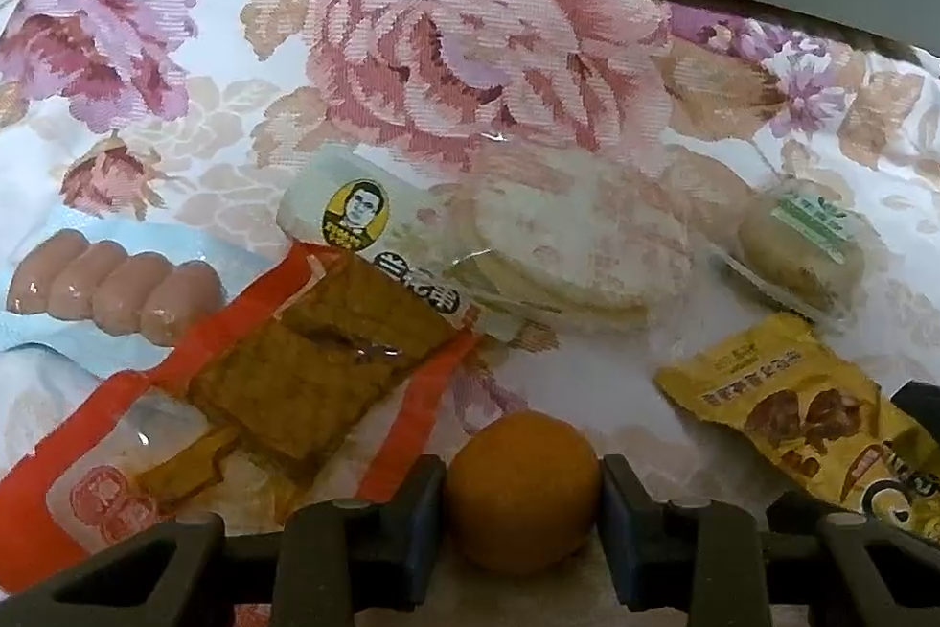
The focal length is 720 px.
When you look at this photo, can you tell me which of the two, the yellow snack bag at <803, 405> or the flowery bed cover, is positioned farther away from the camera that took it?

flowery bed cover

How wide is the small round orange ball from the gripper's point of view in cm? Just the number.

3.2

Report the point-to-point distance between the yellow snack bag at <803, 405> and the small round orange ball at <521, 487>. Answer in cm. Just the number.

9.8

